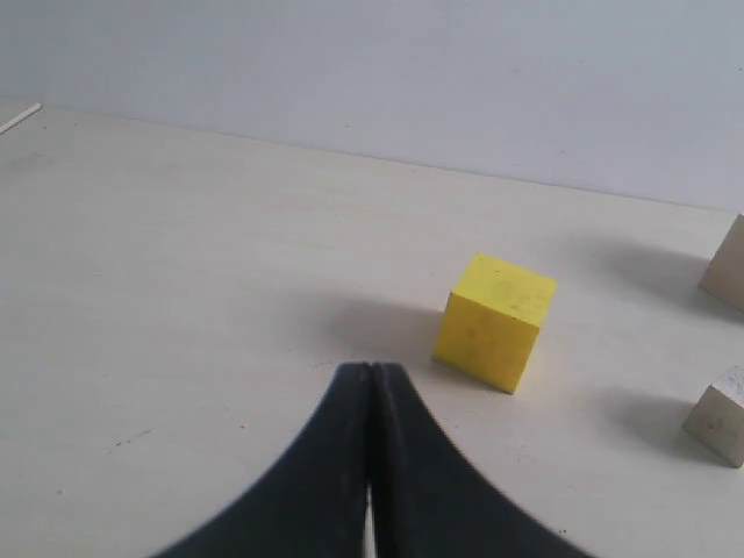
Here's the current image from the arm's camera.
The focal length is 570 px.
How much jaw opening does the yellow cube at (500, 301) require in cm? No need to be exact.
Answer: 6
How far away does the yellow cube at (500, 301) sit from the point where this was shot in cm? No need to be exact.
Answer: 37
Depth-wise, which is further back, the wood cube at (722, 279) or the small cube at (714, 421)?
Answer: wood cube
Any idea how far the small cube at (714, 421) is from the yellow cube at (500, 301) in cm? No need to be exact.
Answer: 16
